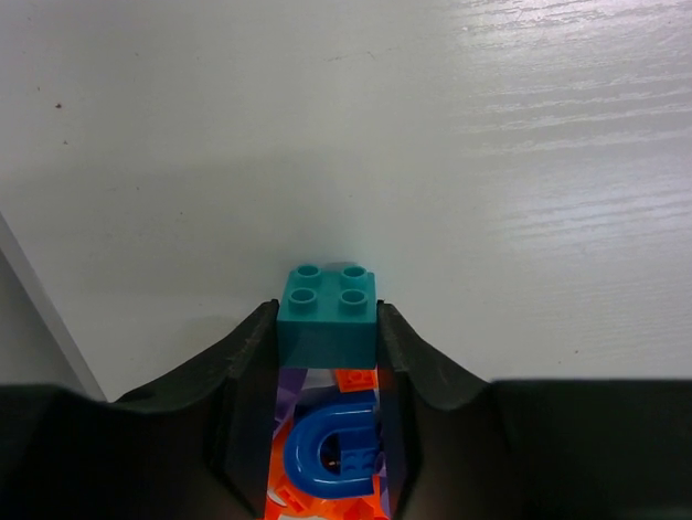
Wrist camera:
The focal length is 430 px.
Question: Give the depth of pixel (372, 237) relative to the camera. Reply in plain English.
Answer: Looks like 15.1 cm.

Question: How far is pixel (136, 333) to pixel (372, 237)? Reply in plain English.
Answer: 10.5 cm or so.

Question: What distance separates pixel (18, 375) from pixel (430, 271)? Reply in plain English.
Answer: The distance is about 18.4 cm.

Question: Depth reading at pixel (430, 271)? Reply in plain English.
Answer: Depth: 15.7 cm.

Question: how far away is pixel (155, 83) from the camera in this shot
Reply in plain English.
Answer: Its depth is about 13.0 cm.

